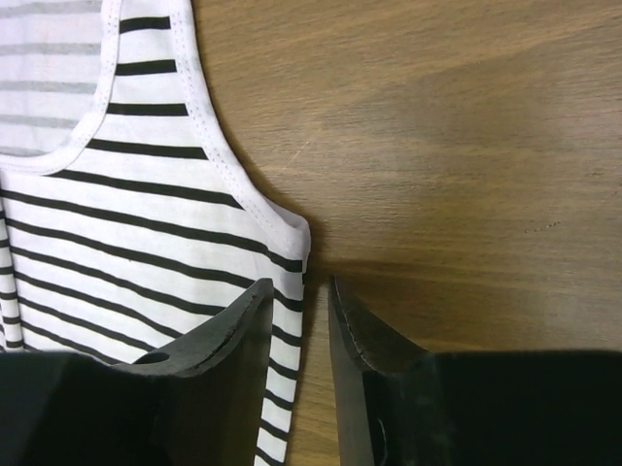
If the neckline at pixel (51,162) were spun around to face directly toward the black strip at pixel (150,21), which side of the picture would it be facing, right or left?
Right
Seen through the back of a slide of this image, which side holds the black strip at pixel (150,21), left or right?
Right
